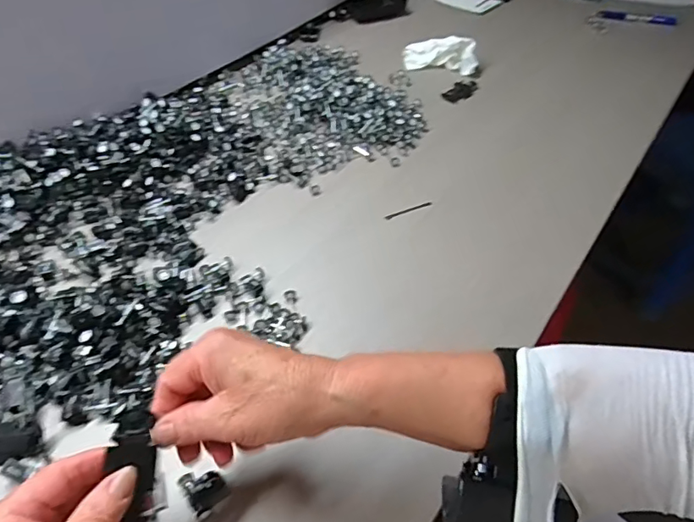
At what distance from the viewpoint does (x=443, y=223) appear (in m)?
0.539

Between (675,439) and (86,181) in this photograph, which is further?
(86,181)

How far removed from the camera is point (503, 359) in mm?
285

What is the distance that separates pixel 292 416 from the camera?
27.1 cm

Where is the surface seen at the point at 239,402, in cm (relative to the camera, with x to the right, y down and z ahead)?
(-6.0, 7.8, 27.8)

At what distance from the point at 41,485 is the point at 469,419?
0.765ft

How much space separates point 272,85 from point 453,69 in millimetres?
272

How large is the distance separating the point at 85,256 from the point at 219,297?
140 mm

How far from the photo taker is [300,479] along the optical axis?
0.361 metres

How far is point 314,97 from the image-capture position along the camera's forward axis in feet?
2.130

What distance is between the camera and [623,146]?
2.107 ft

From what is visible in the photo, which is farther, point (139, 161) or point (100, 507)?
point (139, 161)

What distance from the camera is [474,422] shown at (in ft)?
0.882

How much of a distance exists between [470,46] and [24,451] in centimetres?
72.0

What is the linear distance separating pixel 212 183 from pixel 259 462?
31.2cm

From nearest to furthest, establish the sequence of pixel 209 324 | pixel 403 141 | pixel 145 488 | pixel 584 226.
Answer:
pixel 145 488
pixel 209 324
pixel 584 226
pixel 403 141

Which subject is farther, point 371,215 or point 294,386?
point 371,215

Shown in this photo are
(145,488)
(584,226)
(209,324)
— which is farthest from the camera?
(584,226)

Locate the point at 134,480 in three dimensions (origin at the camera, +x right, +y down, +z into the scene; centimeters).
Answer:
(-12.3, 12.7, 29.1)

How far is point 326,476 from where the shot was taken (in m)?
0.364

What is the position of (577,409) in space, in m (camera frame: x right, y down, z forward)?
(0.120, 0.077, 0.262)

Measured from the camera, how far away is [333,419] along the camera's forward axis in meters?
0.273

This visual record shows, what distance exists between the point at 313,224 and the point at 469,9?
0.601 meters
